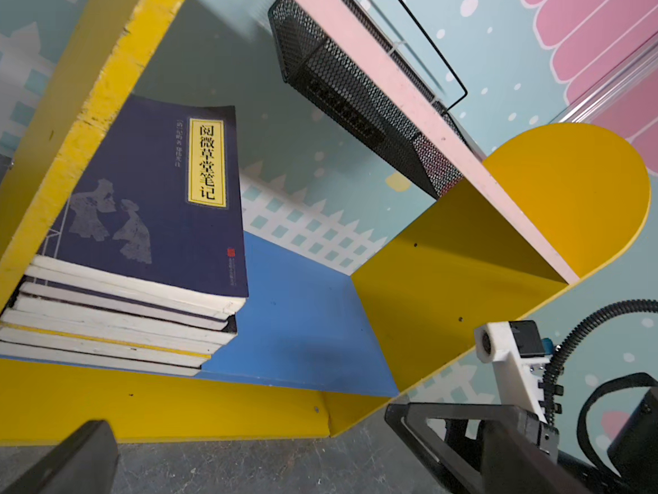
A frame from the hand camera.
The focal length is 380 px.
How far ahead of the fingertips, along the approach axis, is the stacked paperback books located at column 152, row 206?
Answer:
That'd be 187 mm.
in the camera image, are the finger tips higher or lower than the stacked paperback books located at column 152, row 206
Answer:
In the camera image, the finger tips appear lower than the stacked paperback books located at column 152, row 206.
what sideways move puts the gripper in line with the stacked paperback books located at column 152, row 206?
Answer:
From here, 100 mm left.
